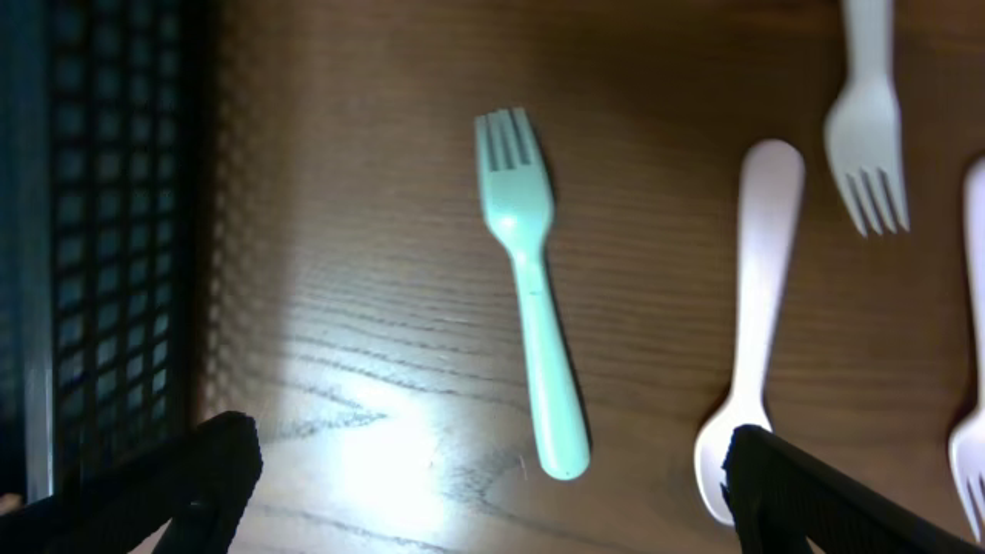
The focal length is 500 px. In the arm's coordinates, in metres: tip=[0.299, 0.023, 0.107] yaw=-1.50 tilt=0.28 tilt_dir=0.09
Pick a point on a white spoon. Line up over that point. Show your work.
White spoon: at (774, 163)
Going straight down, the gripper lands at: (490, 315)
Offset right in the image ≈ 0.111 m
Offset up in the image ≈ 0.064 m
Image right, in the arm's axes = (cos(yaw), sin(yaw)) = (cos(-1.50), sin(-1.50)) = (0.071, -0.997)
Image up, in the arm's axes = (-sin(yaw), cos(yaw)) = (0.997, 0.071)
Move = offset right × image right + offset up × image up = 0.111 × (0.071, -0.997) + 0.064 × (0.997, 0.071) = (0.072, -0.106) m
New position = tip + move = (0.299, 0.023) + (0.072, -0.106) = (0.371, -0.083) m
Distance to move = √(0.072² + (-0.106)²) = 0.128 m
Lined up before the move (within 0.02 m)? 0.128 ≥ 0.02, so no
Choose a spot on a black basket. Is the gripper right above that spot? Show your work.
Black basket: at (100, 56)
Going straight down, the gripper lands at: (490, 315)
Offset right in the image ≈ -0.116 m
Offset up in the image ≈ 0.090 m
Image right, in the arm's axes = (cos(yaw), sin(yaw)) = (cos(-1.50), sin(-1.50)) = (0.071, -0.997)
Image up, in the arm's axes = (-sin(yaw), cos(yaw)) = (0.997, 0.071)
Move = offset right × image right + offset up × image up = -0.116 × (0.071, -0.997) + 0.090 × (0.997, 0.071) = (0.081, 0.122) m
New position = tip + move = (0.299, 0.023) + (0.081, 0.122) = (0.380, 0.145) m
Distance to move = √(0.081² + 0.122²) = 0.146 m
Lined up (within 0.02 m)? 0.146 ≥ 0.02, so no
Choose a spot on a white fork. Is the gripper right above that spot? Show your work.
White fork: at (864, 139)
Going straight down, the gripper lands at: (490, 315)
Offset right in the image ≈ 0.145 m
Offset up in the image ≈ 0.074 m
Image right, in the arm's axes = (cos(yaw), sin(yaw)) = (cos(-1.50), sin(-1.50)) = (0.071, -0.997)
Image up, in the arm's axes = (-sin(yaw), cos(yaw)) = (0.997, 0.071)
Move = offset right × image right + offset up × image up = 0.145 × (0.071, -0.997) + 0.074 × (0.997, 0.071) = (0.084, -0.139) m
New position = tip + move = (0.299, 0.023) + (0.084, -0.139) = (0.383, -0.116) m
Distance to move = √(0.084² + (-0.139)²) = 0.162 m
Lined up (within 0.02 m)? 0.162 ≥ 0.02, so no
